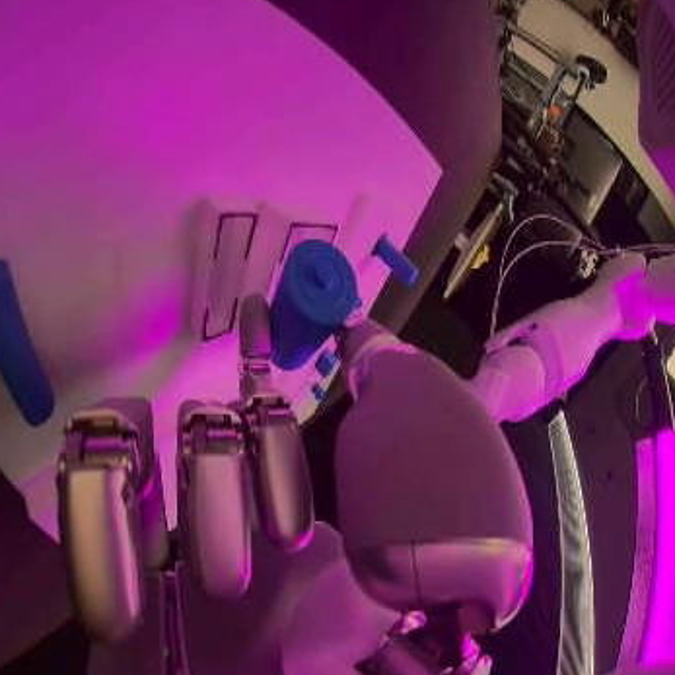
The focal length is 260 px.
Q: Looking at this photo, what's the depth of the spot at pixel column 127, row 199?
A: 2.6 inches
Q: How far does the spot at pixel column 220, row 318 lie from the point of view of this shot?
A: 4.8 inches
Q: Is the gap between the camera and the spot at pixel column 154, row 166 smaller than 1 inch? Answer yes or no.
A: No
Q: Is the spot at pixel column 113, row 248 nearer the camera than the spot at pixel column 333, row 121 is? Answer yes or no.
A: Yes
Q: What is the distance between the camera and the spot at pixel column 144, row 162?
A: 2.6 inches
